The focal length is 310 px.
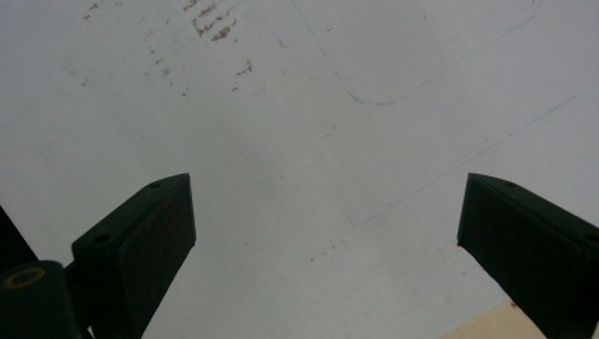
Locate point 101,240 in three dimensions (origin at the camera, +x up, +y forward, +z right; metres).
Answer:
(-0.015, 0.063, -0.041)

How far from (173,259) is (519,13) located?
29.1 centimetres

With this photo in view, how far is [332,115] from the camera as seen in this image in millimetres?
243

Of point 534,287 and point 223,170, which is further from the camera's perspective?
point 223,170

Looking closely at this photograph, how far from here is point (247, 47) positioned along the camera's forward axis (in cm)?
24.0

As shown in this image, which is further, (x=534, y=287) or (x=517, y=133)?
(x=517, y=133)

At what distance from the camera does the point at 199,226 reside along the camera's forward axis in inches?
9.98

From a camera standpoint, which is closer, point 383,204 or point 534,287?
point 534,287

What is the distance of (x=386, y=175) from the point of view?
24.6 centimetres

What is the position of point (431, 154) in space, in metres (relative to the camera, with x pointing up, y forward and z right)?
(0.013, 0.243, 0.106)

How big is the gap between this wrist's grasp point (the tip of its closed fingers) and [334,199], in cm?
13.9

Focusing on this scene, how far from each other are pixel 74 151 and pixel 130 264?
0.242m

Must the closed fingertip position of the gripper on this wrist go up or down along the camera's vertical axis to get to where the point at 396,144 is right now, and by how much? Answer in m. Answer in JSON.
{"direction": "up", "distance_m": 0.029}

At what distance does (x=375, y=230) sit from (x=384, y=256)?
0.023 m

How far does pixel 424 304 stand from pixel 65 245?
307 millimetres

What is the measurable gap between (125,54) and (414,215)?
10.47 inches

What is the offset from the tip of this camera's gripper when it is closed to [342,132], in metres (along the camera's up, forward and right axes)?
(0.039, 0.132, 0.026)

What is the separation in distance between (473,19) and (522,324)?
250 millimetres

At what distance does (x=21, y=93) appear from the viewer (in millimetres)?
248

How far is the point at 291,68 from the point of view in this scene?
0.790 ft

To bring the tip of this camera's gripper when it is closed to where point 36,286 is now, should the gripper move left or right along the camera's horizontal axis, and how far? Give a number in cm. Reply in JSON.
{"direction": "left", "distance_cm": 5.6}

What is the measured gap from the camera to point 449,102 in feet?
0.787

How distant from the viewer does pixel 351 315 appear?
0.256 metres

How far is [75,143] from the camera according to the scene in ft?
0.821

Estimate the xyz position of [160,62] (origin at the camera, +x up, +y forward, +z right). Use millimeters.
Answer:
(86, 243, -110)
